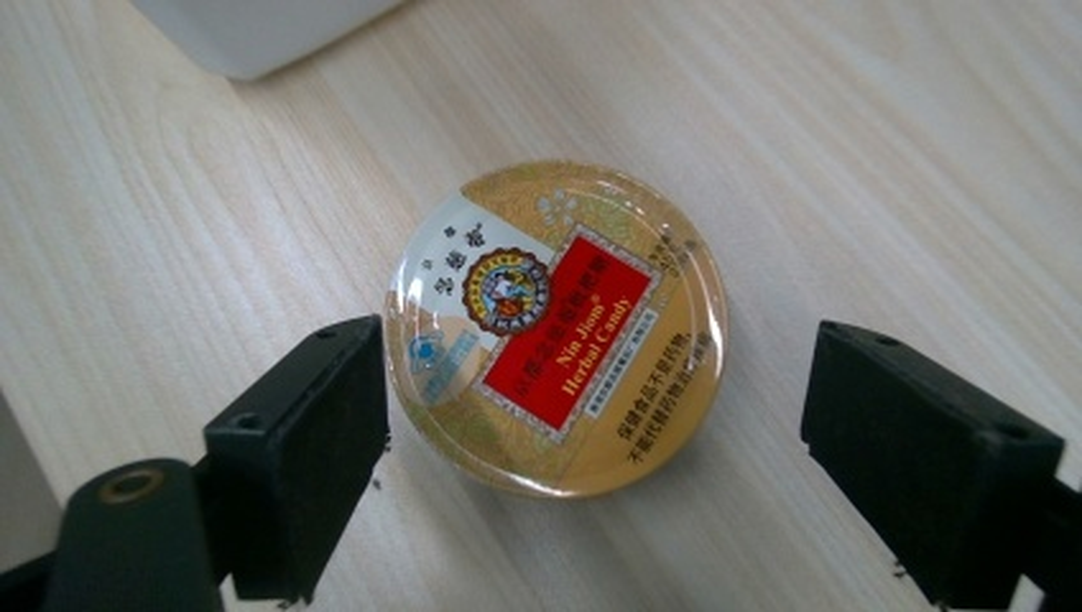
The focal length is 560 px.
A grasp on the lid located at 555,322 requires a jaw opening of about 3 inches.
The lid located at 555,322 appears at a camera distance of 4 inches.
